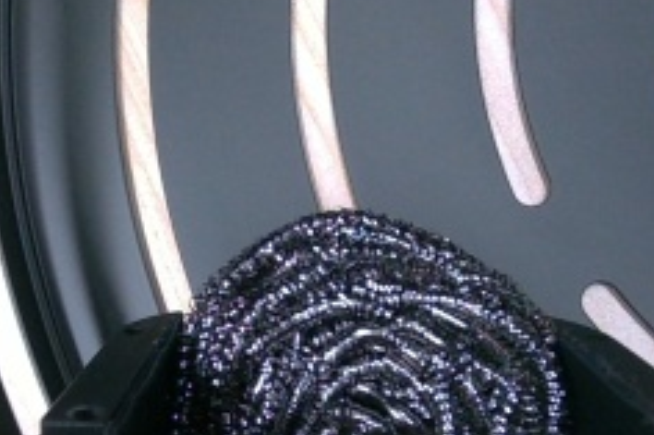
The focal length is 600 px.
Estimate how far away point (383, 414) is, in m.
0.067
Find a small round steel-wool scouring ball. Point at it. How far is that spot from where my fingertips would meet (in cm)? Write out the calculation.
Where the fingertips would meet: at (343, 345), depth ≈ 11.2 cm
Small round steel-wool scouring ball: at (372, 411), depth ≈ 6.7 cm
Ahead = object depth - fingertip depth = 6.7 - 11.2 = -4.5 cm
Right of the fingertips ≈ 0.0 cm
Down from the fingertips ≈ 0.5 cm
Straight-line distance = √(ahead² + right² + down²) = √((-4.5)² + 0.0² + 0.5²) = 4.5 cm
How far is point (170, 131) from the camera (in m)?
0.135
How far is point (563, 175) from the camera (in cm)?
12.9
